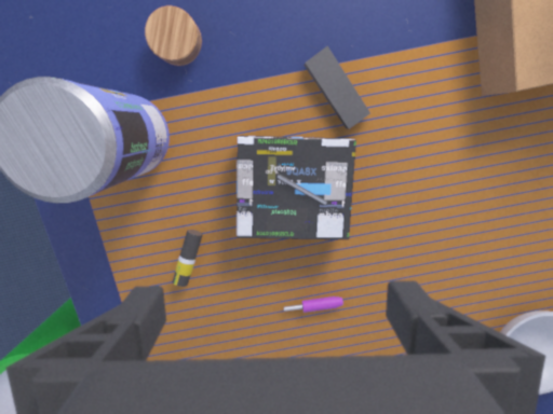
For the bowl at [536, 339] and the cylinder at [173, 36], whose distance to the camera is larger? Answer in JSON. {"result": "bowl"}
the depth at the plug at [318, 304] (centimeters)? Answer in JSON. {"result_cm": 34.1}
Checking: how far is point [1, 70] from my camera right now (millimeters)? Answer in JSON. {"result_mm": 299}
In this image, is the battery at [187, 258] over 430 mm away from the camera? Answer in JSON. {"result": false}
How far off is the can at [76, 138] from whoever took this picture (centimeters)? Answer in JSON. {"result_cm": 19.3}
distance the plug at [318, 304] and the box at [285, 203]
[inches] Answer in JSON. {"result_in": 4.3}
